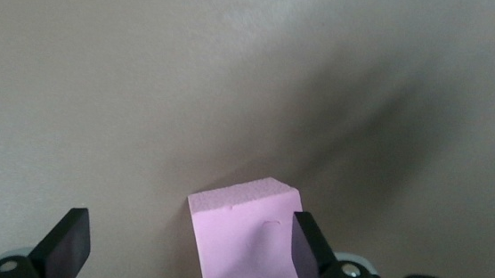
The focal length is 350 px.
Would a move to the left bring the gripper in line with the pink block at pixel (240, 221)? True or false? False
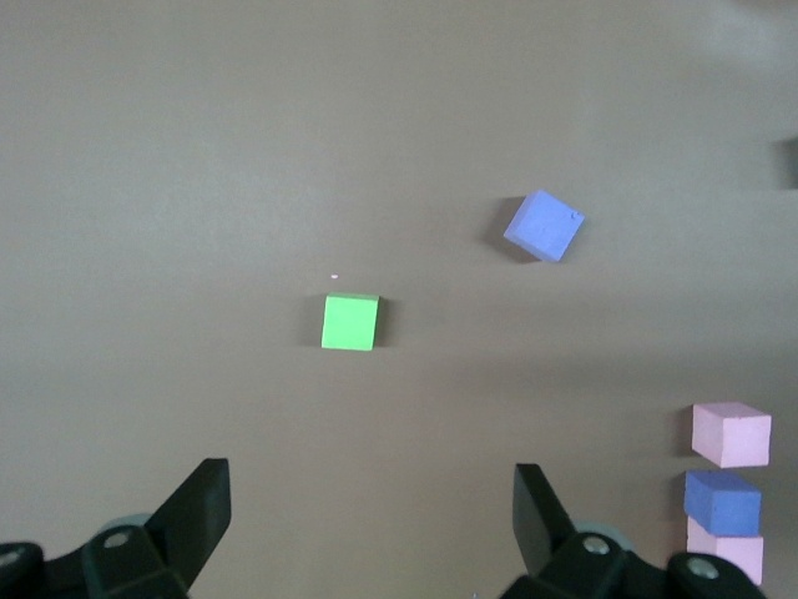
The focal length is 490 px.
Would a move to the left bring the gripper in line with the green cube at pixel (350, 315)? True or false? True
